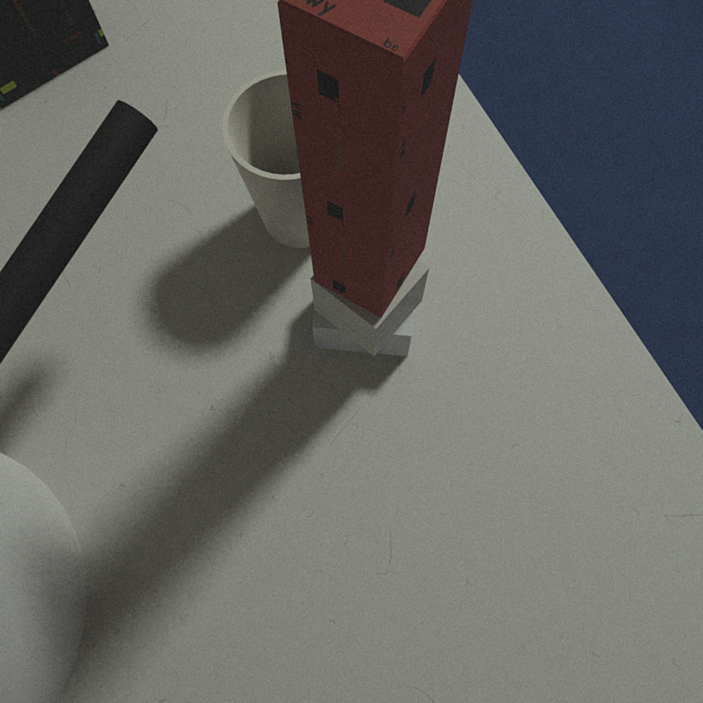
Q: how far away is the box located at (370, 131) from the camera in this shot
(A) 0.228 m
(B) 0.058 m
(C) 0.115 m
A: A
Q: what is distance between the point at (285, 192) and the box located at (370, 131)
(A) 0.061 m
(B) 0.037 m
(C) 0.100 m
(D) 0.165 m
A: D
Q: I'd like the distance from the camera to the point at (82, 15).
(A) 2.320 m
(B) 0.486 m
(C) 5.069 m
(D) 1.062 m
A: B
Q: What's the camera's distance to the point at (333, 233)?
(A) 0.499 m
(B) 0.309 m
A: B
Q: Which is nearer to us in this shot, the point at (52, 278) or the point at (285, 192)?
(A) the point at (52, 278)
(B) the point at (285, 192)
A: A
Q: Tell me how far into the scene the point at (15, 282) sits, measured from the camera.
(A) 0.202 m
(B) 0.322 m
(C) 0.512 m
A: B
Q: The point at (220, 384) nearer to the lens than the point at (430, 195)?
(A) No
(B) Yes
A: A
